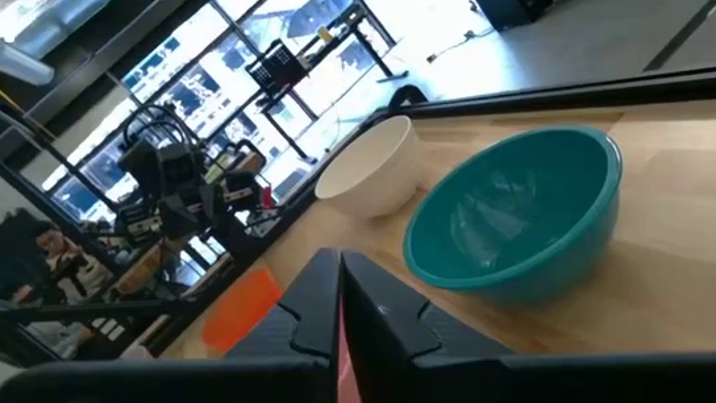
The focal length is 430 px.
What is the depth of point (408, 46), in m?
4.201
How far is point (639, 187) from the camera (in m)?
0.301
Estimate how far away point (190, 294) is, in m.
0.788
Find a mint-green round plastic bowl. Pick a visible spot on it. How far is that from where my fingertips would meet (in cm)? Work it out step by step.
Where the fingertips would meet: pixel (350, 267), depth: about 10.9 cm
Mint-green round plastic bowl: pixel (510, 232), depth: about 34.2 cm
Forward = object depth - fingertip depth = 34.2 - 10.9 = 23.3 cm
Right of the fingertips: about 15.1 cm
Down from the fingertips: about 1.2 cm
Distance = sqrt(forward^2 + right^2 + down^2) = sqrt(23.3^2 + 15.1^2 + 1.2^2) = 27.8 cm
